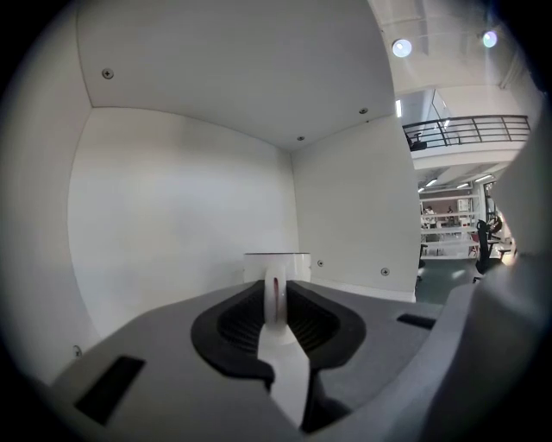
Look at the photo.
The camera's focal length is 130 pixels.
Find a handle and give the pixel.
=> column 274, row 297
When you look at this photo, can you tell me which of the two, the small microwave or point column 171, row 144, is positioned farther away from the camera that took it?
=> Not in view.
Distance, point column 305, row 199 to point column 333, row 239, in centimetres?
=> 10.7
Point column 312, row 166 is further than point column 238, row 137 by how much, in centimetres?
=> 6.6
